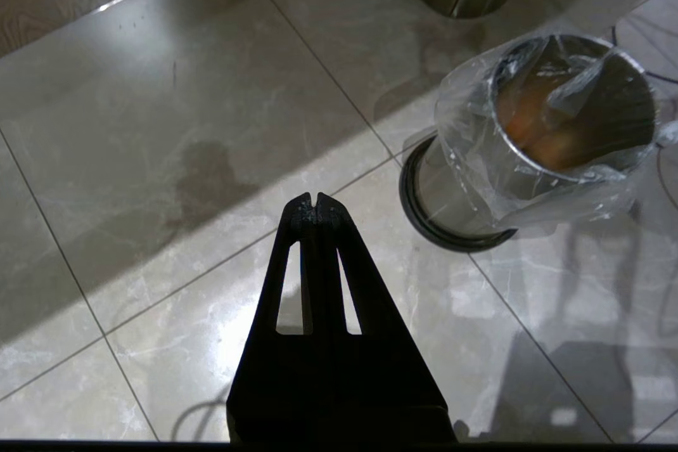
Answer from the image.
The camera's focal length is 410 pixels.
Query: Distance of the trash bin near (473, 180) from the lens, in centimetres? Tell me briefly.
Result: Measured from the camera, the trash bin near (473, 180) is 51.8cm away.
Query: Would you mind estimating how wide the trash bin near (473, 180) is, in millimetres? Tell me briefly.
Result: The width of the trash bin near (473, 180) is 218mm.
